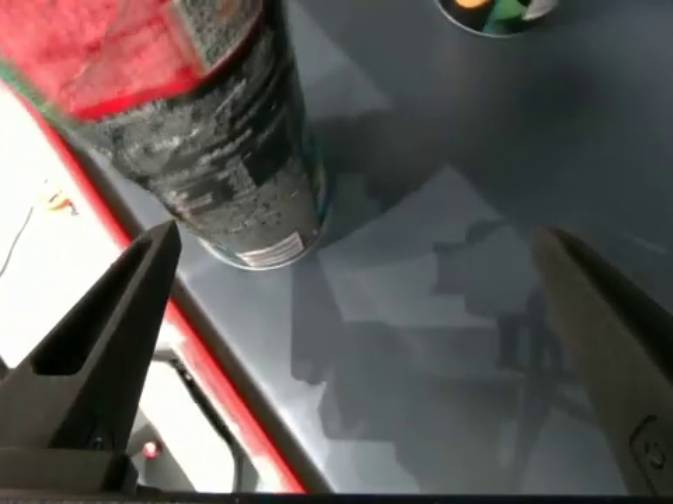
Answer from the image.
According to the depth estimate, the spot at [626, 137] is 10 inches from the camera.
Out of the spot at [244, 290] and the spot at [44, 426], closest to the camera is the spot at [44, 426].
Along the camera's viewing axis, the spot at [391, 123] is 10 inches out.
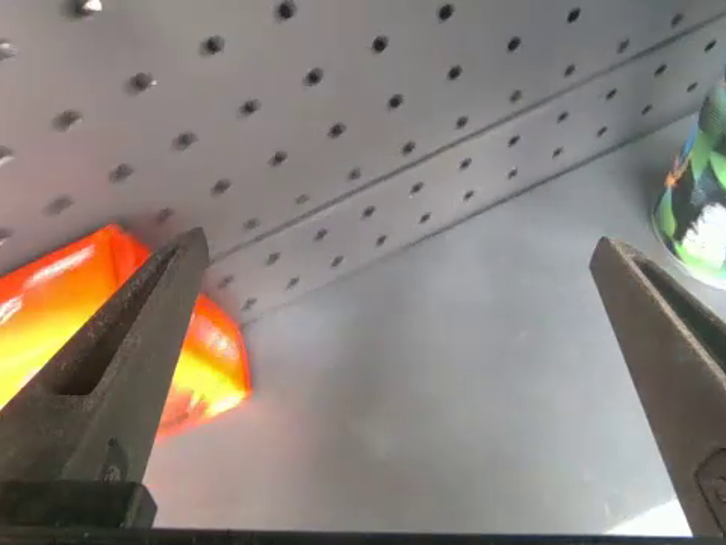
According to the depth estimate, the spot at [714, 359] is 3 inches from the camera.
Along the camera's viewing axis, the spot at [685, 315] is 4 inches out.
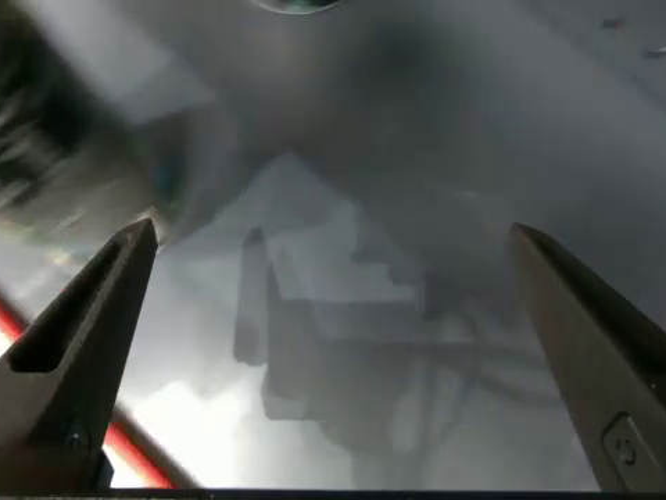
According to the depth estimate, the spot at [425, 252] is 9 inches from the camera.
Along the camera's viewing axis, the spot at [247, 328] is 9 inches out.
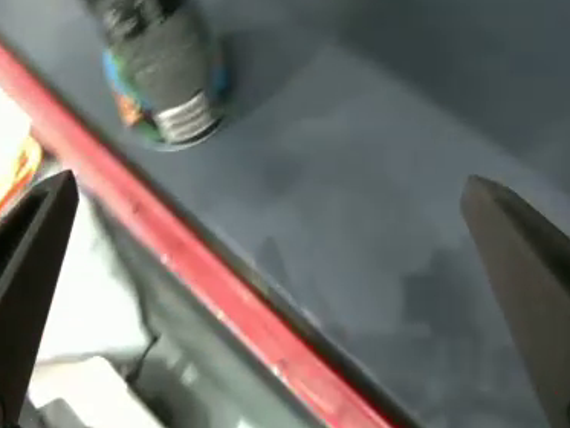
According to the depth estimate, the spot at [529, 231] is 4 inches from the camera.
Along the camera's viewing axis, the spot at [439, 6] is 13 inches out.
